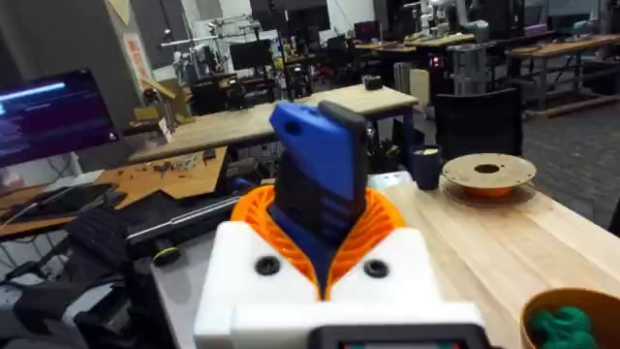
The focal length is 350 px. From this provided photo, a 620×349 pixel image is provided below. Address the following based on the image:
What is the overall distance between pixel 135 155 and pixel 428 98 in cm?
344.4

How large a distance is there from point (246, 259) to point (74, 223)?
112.2 cm

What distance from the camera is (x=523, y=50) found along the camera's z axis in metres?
3.82

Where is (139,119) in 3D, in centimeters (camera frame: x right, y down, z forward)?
(-123.8, -35.3, 251.6)

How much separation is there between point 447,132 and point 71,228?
1.71m

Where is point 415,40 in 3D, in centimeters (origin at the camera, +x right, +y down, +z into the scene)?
(142.2, -182.2, 499.1)

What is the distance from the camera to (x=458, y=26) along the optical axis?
446.0 cm

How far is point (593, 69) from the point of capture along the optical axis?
4187mm

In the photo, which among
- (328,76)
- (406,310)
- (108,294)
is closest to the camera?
(406,310)

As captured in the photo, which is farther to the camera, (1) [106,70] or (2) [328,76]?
(2) [328,76]

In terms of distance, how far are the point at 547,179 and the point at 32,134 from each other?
3.15 meters

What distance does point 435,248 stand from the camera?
2.245ft

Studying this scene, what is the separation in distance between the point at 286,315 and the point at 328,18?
21.264 feet

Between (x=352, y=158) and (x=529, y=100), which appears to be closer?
(x=352, y=158)

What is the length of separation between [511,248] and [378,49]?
4.93 metres

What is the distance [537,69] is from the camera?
4.36m

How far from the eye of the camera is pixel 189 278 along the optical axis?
282 mm

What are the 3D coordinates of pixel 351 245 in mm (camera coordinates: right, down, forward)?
(16, 33, 155)

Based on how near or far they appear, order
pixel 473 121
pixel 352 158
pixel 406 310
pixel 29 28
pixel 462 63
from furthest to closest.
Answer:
pixel 462 63 > pixel 29 28 > pixel 473 121 > pixel 352 158 > pixel 406 310

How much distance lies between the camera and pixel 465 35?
422.6 cm

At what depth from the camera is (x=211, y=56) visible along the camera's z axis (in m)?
4.37

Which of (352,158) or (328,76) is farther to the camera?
(328,76)

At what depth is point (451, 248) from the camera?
676 mm
